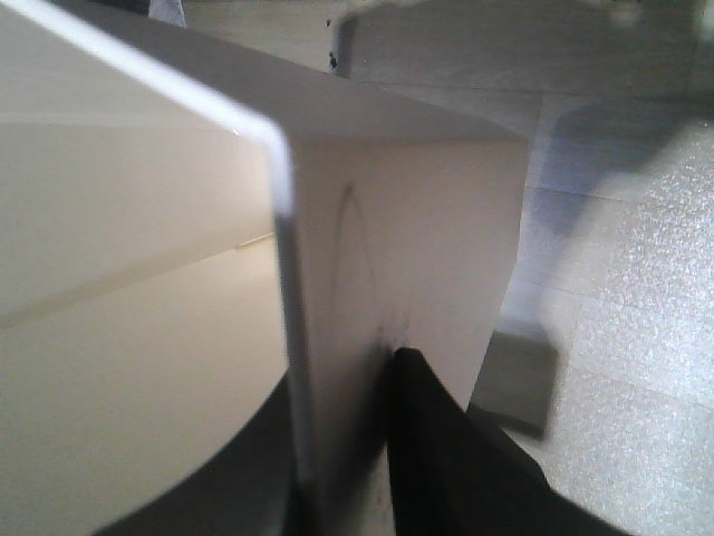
Input: depth from camera for the thin white wall at 414,211
I need it in cm. Tell me briefly.
Output: Roughly 12.5 centimetres.
Input: Distance of the spot at pixel 543,359 from the lens, in cm? Tell me briefly.
Output: 73.1 centimetres or so.
Input: Between the thin white wall at 414,211 and the spot at pixel 585,195, how far is it, in cm? Tell me briefly.
Output: Around 64.2 centimetres, point to point.
Input: Has the spot at pixel 563,352 got more than 40 centimetres of space between it and the camera? True or false?
Output: True
